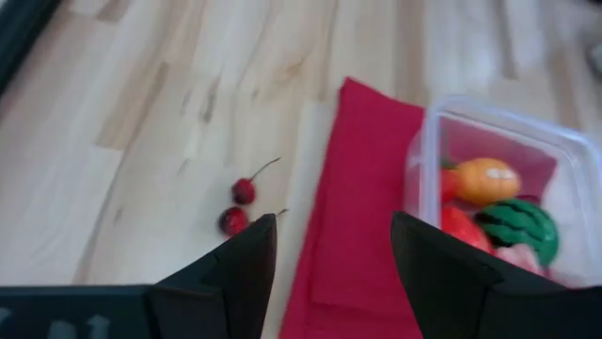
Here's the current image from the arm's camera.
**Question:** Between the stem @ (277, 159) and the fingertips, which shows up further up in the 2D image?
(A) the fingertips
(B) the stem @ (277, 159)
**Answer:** B

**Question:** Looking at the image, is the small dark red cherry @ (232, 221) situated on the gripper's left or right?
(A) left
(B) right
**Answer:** A

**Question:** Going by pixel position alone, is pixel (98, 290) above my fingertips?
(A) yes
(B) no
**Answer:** B

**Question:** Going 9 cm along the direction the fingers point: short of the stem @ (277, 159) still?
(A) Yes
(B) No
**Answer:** A

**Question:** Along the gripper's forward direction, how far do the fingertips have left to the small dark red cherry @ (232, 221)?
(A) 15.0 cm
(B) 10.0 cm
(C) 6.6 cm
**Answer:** B

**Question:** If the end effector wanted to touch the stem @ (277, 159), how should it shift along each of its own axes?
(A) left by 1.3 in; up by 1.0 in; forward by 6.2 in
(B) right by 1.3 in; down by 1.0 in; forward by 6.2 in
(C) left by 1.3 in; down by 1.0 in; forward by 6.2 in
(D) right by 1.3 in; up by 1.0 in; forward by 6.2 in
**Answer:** C

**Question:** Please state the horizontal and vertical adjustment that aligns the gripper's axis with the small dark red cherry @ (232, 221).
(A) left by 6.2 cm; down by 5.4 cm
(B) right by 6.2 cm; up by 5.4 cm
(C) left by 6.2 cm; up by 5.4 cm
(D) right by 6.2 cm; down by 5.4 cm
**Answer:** A

